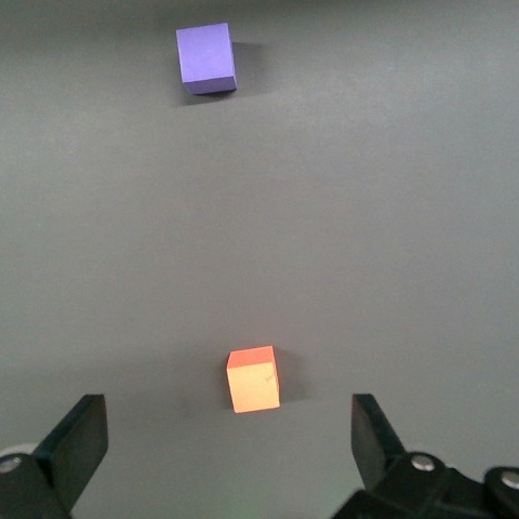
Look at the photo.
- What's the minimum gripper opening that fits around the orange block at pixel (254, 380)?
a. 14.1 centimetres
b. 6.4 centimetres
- b
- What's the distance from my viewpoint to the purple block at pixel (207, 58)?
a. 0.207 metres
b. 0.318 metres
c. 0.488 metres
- c
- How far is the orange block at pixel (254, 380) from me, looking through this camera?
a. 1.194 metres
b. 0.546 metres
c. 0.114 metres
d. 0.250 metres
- b
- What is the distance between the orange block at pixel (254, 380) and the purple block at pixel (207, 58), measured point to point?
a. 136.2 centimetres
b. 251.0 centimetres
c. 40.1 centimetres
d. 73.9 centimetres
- c
